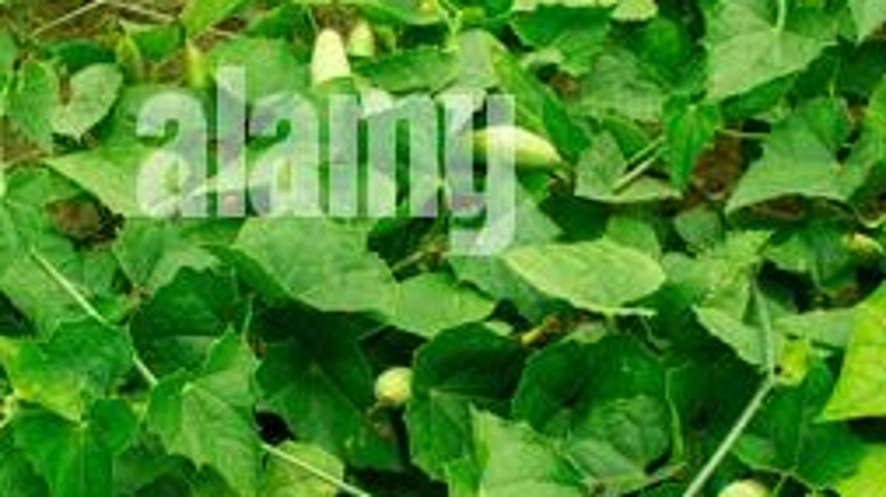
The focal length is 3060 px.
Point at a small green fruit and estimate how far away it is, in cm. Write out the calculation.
Pixel: (520, 148)
Edge pixels: (474, 138), (562, 162)
Apparent size = √((562 - 474)² + (162 - 138)²) = 91 px
Real size ≈ 4.8 cm
Distance from the camera = focal length · real size / apparent size = 3060 · 4.8 / 91 = 161.4 cm
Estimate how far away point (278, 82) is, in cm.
166.4
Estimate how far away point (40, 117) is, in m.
1.637
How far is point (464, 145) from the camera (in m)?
1.627
